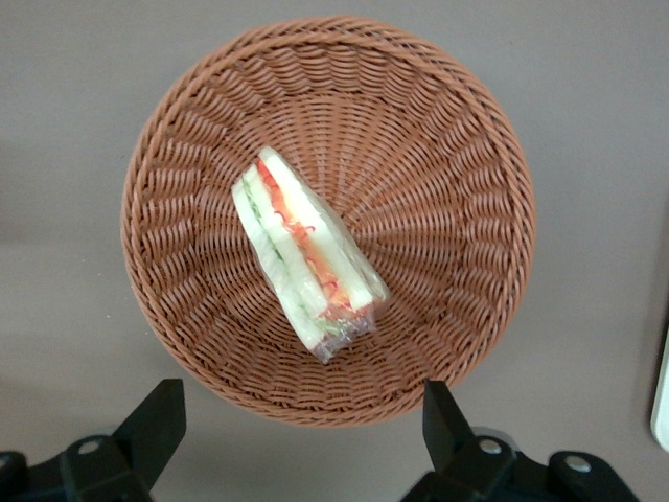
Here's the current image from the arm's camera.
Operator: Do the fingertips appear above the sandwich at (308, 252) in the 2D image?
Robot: No.
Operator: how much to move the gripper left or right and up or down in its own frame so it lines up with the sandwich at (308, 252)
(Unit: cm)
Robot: Left 0.4 centimetres, up 4.2 centimetres.
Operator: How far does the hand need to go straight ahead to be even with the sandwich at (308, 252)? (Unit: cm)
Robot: Approximately 8.1 centimetres.
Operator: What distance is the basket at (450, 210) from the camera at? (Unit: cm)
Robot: Approximately 32.0 centimetres.
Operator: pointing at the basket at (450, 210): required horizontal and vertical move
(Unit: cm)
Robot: Right 10.2 centimetres, up 6.1 centimetres.
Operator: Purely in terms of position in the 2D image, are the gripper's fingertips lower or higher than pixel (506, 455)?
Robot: Higher.
